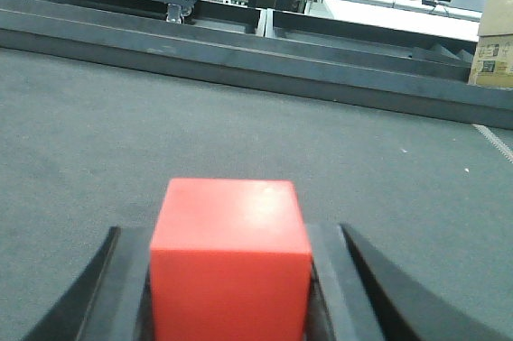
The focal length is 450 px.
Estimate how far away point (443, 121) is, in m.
0.91
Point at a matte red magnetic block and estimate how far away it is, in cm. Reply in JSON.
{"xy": [230, 271], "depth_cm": 9.2}
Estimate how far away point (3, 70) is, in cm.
82.3
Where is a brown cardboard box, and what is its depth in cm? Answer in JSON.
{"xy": [495, 50], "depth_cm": 99.1}
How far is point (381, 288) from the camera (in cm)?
8.3
